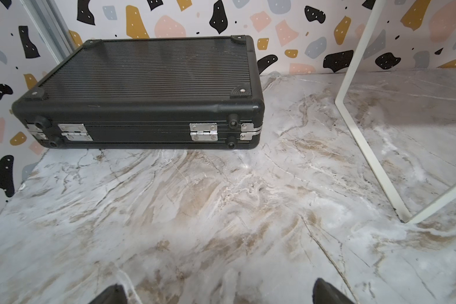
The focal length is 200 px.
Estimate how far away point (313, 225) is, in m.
0.192
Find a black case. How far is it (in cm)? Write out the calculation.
Location: (175, 92)
Edge pixels: (27, 92), (261, 92)
Size in the image = 261 - 27 = 234 px
Actual size: about 28.5 cm
Depth = focal length * actual size / size in the image = 200 * 28.5 / 234 = 24.4 cm
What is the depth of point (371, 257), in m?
0.173
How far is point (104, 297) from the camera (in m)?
0.083
